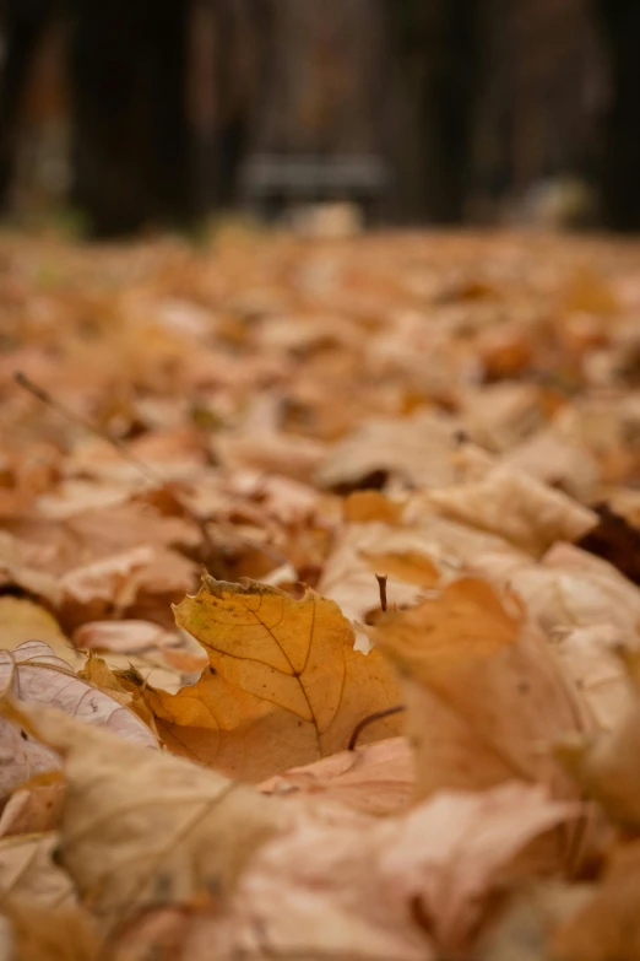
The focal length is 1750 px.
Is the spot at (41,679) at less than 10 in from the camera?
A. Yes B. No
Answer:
B. No
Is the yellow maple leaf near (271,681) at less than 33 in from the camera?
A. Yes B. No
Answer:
A. Yes
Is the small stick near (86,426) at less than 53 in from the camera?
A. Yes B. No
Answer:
A. Yes
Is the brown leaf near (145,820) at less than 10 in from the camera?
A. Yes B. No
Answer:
B. No
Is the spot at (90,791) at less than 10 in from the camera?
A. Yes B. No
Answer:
B. No
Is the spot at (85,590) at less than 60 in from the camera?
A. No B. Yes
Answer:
B. Yes
